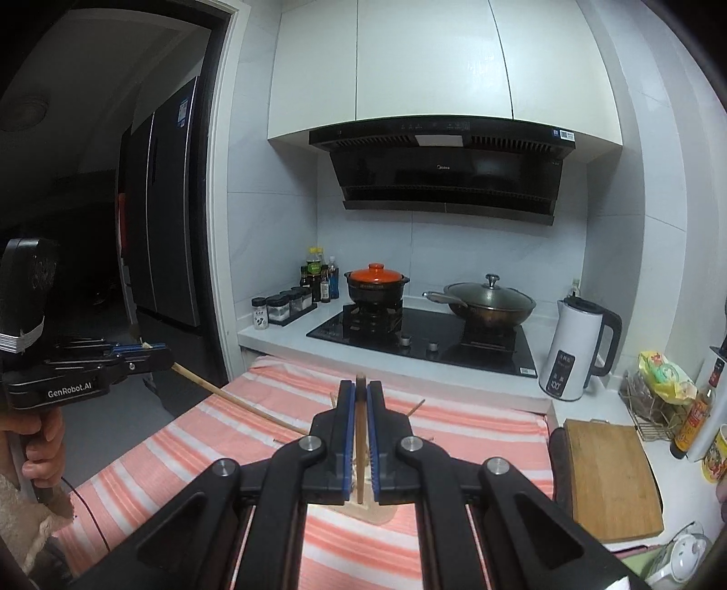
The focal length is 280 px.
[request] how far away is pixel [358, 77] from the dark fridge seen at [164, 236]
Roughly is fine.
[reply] distance from the dark fridge seen at [164, 236] to pixel [358, 77] is roughly 0.99 m
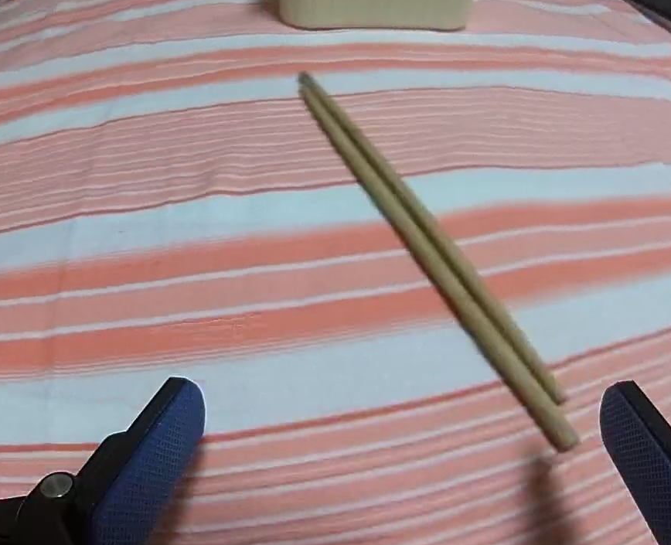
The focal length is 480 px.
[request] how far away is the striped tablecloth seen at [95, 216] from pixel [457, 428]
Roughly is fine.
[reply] distance from pixel [457, 428] to the striped tablecloth seen at [95, 216] is roughly 0.17 m
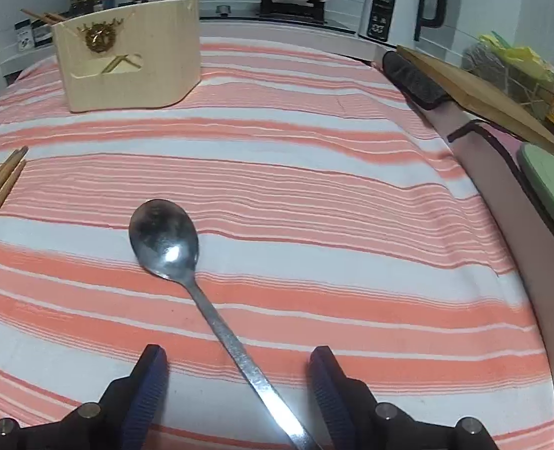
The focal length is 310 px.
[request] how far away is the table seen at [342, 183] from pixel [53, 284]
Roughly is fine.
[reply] distance from pixel [53, 284] to the table seen at [342, 183] is roughly 0.20 m
